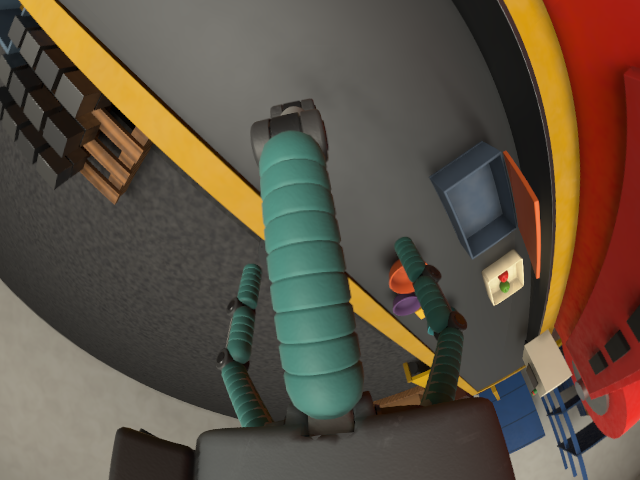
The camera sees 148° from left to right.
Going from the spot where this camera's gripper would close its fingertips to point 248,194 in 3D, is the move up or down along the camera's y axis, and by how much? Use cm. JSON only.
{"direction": "up", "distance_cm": 6.0}

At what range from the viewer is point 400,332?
68.7 cm

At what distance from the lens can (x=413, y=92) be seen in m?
0.315

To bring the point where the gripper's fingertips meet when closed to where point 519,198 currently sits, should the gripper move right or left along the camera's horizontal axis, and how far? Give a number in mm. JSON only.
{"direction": "right", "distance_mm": 328}

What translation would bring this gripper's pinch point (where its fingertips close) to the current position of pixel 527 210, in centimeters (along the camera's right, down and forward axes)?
(31.2, -3.0, 10.5)

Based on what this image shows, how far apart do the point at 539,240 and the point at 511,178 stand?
11.8cm

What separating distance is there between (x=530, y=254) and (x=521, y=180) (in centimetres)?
17.5

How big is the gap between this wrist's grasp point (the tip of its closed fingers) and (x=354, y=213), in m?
0.277

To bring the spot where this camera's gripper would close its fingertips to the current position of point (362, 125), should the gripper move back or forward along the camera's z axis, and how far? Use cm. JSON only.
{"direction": "forward", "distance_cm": 17.2}

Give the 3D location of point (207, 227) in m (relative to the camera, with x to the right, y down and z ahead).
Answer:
(-0.680, -0.076, 1.397)

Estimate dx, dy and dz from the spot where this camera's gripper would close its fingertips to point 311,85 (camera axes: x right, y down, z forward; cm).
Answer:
(-1.2, -20.5, 13.1)

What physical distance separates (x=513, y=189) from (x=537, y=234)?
115 millimetres

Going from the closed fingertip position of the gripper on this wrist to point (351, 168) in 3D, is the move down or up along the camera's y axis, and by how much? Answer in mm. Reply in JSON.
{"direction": "up", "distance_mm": 102}

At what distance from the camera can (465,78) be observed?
29.4 cm

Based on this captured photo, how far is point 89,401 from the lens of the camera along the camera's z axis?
87.99 inches

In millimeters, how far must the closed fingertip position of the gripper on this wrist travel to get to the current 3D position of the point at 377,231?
316

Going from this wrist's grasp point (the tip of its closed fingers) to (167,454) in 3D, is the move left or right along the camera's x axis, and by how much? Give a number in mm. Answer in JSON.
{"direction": "left", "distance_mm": 36}

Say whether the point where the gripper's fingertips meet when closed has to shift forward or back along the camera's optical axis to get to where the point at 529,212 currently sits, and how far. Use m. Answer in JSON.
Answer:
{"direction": "forward", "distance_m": 0.096}

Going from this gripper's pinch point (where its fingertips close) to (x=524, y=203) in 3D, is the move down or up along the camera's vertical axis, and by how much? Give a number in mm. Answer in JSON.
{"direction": "up", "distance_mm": 41}

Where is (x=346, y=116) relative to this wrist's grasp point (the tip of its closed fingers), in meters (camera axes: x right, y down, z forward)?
(0.040, -0.170, 0.163)
